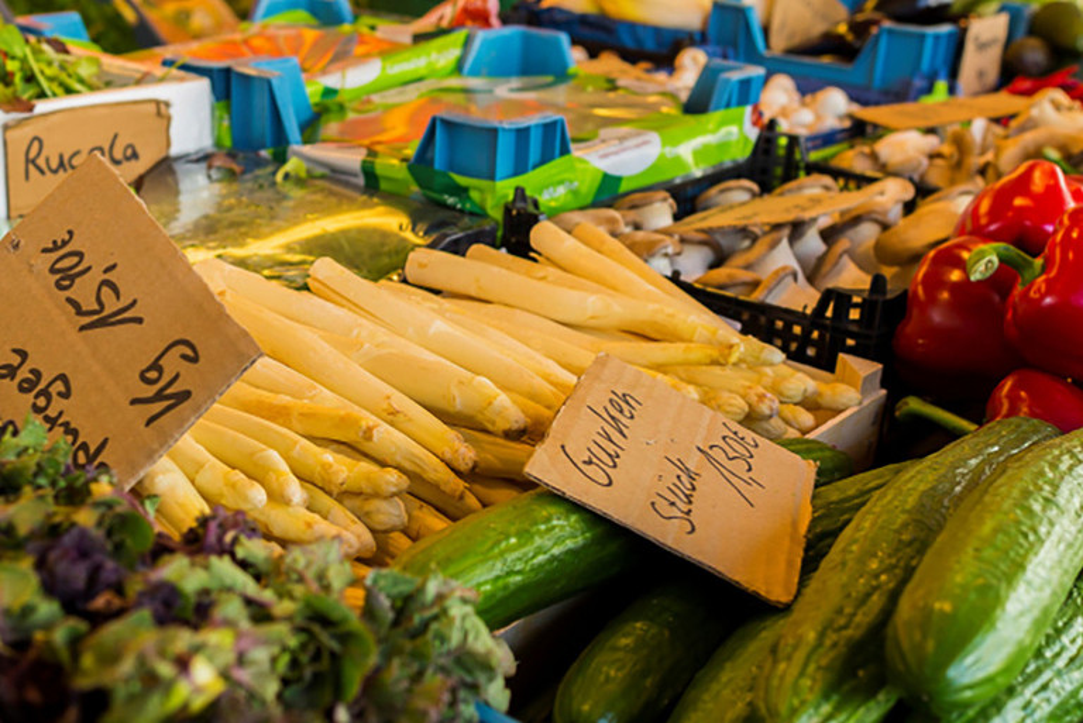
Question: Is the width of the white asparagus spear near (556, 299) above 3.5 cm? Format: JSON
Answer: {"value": false}

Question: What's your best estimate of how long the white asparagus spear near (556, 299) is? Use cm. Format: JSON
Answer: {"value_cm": 22.7}

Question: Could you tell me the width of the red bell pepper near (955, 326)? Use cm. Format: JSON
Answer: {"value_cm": 7.1}

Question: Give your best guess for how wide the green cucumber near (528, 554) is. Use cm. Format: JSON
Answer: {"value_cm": 6.0}

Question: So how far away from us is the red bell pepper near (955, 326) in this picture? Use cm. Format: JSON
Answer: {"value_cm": 107.2}

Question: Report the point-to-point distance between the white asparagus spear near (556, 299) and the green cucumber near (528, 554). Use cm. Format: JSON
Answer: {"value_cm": 28.4}

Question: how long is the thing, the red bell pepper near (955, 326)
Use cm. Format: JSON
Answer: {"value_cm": 10.9}

